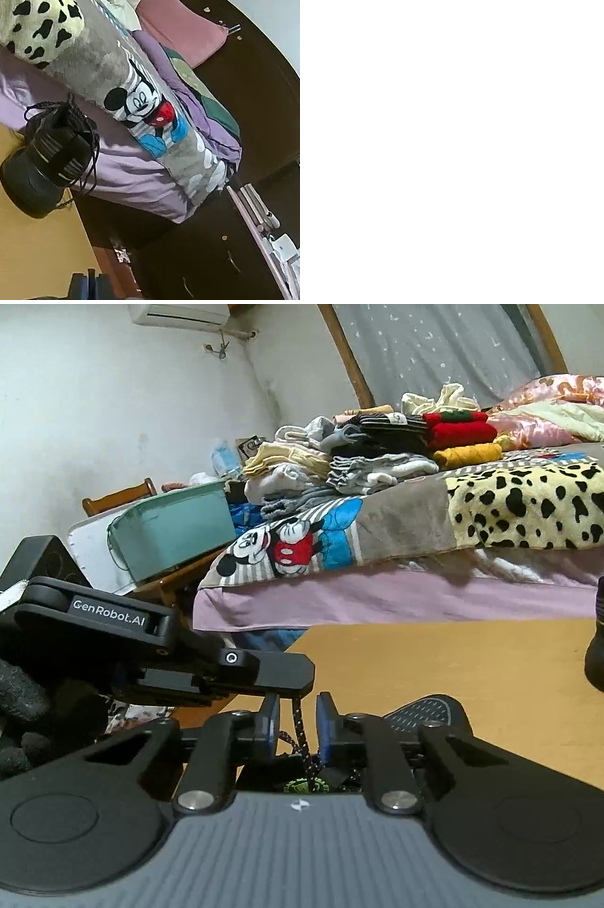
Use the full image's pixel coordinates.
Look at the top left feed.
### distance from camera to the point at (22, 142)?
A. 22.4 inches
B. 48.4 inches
A. 22.4 inches

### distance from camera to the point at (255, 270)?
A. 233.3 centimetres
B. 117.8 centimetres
B. 117.8 centimetres

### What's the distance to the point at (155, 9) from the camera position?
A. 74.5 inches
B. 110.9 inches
A. 74.5 inches

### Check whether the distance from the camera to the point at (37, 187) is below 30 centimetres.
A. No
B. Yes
A. No

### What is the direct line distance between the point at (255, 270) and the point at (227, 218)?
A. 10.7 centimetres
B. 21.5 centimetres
B. 21.5 centimetres

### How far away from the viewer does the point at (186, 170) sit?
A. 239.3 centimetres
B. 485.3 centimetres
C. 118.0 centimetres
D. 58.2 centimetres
C. 118.0 centimetres

